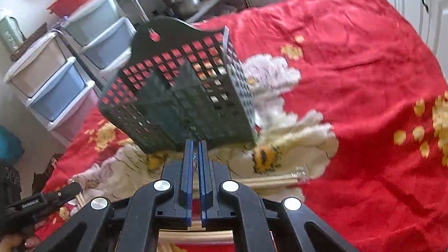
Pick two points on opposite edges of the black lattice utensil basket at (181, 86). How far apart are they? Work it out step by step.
Real size ≈ 16.7 cm
Opposite edges: (167, 17), (180, 150)
Size in the image = √((180 - 167)² + (150 - 17)²) = 134 px
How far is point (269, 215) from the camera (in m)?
0.066
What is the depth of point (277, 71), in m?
0.288
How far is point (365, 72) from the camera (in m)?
0.196
